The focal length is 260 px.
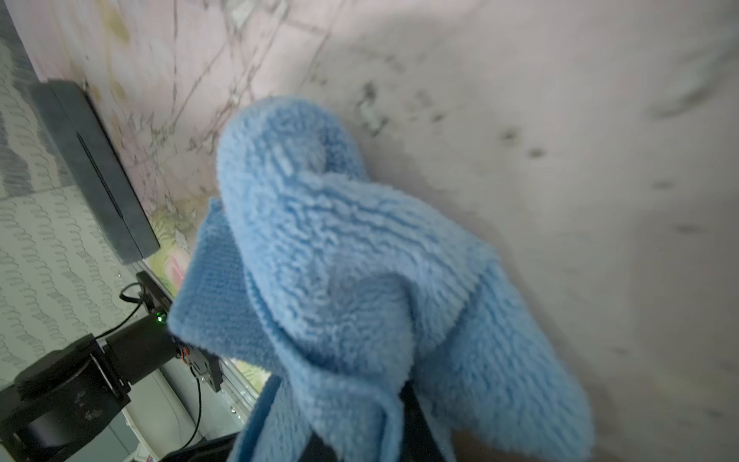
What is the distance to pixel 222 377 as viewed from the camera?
11.74 inches

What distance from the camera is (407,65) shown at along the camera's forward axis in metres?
0.063

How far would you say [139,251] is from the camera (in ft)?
0.843

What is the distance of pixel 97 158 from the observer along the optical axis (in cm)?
22.7

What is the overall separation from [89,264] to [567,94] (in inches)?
27.35

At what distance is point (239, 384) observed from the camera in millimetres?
265

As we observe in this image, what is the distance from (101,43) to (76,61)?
0.072 meters

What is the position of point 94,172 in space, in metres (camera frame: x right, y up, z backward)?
(-0.239, 0.045, -0.228)

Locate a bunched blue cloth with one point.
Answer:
[359, 260]

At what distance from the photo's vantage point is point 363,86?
72 mm

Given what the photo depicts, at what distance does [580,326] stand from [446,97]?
6.0 cm

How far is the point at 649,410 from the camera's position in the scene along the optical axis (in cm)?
6.0

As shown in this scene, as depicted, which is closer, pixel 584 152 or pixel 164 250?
pixel 584 152

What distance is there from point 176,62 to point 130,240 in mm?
209

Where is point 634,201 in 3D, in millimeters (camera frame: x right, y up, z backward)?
(51, 5, -49)

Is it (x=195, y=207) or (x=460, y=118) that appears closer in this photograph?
(x=460, y=118)

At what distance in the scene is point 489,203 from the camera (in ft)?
0.208

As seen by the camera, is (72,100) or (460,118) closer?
(460,118)
